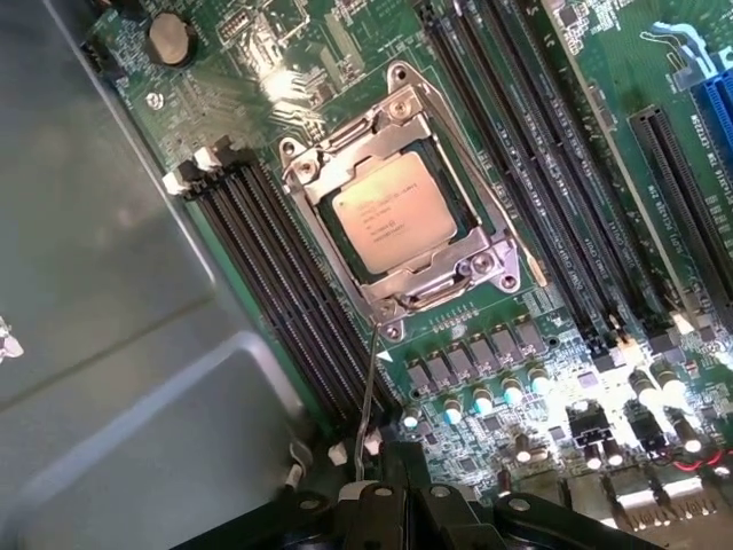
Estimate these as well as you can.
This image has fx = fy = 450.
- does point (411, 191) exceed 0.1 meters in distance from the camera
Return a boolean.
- True
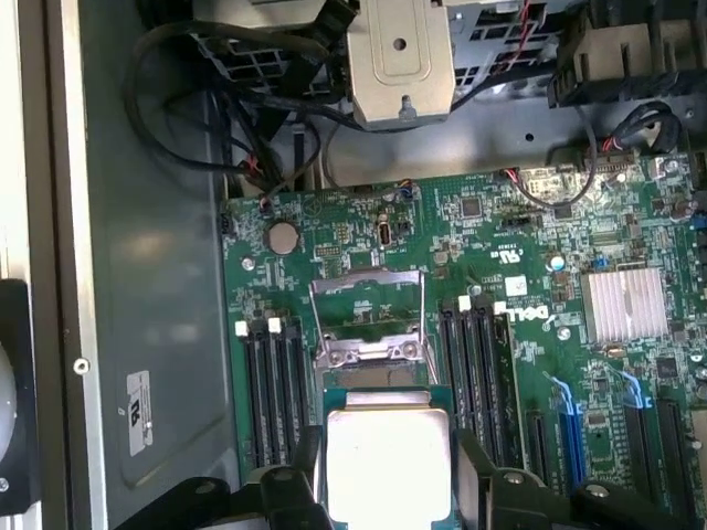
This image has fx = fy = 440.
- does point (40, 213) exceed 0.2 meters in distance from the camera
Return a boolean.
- False
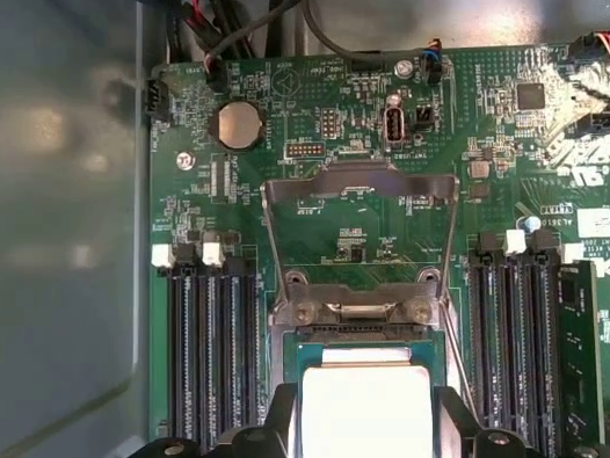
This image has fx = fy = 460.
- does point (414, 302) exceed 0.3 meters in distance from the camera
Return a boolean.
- False
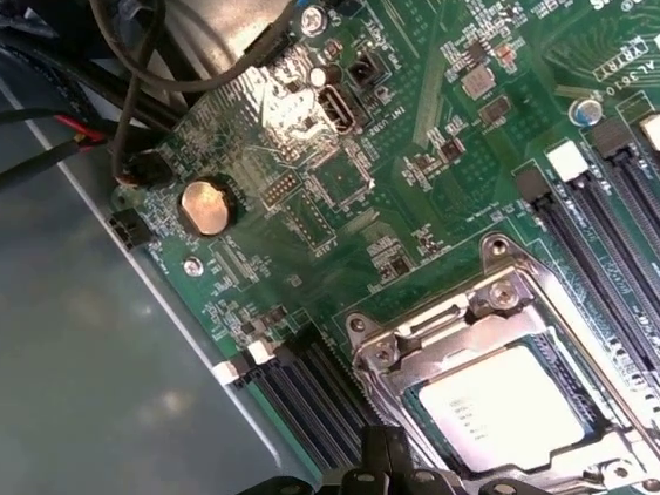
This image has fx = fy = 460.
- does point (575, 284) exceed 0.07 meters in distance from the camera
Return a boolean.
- True
